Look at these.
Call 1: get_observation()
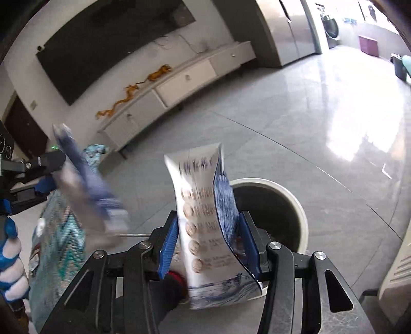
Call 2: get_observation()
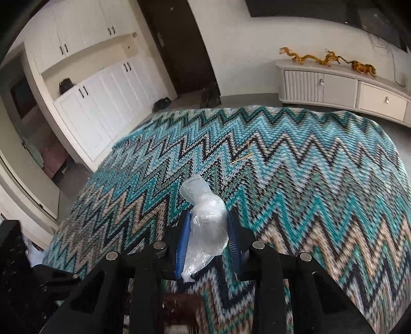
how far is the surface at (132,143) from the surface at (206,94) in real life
152.8 cm.

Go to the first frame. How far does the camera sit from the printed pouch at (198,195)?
10.7 cm.

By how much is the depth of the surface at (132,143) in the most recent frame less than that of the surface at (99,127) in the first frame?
84.9 cm.

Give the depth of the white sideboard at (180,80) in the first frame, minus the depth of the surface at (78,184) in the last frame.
-27.3 cm.

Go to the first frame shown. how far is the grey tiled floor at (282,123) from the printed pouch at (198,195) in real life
84.7 cm.

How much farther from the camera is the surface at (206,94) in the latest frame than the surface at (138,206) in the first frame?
75.7 cm.

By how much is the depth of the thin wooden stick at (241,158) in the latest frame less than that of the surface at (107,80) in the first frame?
90.9 cm.

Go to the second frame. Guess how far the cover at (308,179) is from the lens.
15.1 cm.

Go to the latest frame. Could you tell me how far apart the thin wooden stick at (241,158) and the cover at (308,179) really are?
8.9 cm.

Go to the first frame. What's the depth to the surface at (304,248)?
19.8 cm.

